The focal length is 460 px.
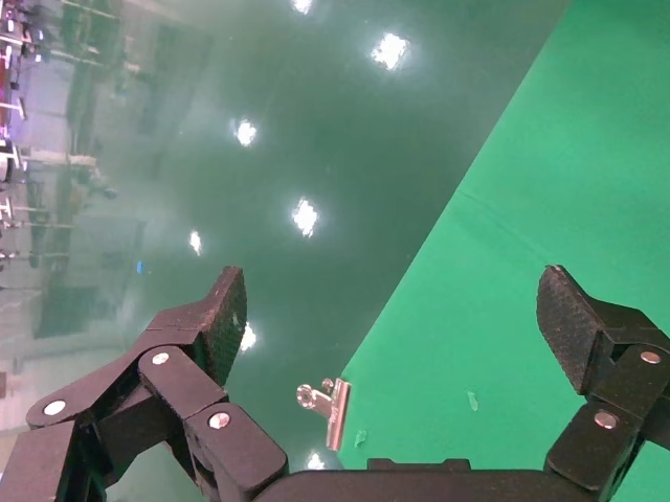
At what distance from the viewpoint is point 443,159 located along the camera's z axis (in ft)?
1.242

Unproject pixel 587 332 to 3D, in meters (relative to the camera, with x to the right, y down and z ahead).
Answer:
(0.068, 0.022, 0.117)

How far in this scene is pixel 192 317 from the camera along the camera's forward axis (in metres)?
0.125

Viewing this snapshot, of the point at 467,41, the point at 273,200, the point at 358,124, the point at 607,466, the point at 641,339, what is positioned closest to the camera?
the point at 607,466

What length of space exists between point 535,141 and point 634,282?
4.60 inches

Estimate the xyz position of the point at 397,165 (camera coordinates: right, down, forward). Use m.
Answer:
(0.058, -0.079, 0.419)

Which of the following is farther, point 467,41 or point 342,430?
point 342,430

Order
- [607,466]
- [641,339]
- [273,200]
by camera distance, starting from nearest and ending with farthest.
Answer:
[607,466] < [641,339] < [273,200]

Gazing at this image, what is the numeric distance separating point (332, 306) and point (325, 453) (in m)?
0.160

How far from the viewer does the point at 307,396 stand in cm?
50.8

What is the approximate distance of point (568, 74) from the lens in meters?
0.299

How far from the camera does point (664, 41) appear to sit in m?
0.258

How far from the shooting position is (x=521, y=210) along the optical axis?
325 millimetres

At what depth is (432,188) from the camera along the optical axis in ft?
1.272

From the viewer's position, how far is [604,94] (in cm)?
28.2

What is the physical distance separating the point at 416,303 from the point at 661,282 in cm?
18.8

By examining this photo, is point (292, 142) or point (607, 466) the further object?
point (292, 142)

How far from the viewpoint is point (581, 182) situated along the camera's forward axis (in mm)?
294

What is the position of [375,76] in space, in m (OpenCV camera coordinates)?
(0.040, -0.169, 0.440)

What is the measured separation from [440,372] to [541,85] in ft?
0.779

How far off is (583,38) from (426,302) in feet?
0.748

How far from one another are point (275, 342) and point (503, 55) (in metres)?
0.404
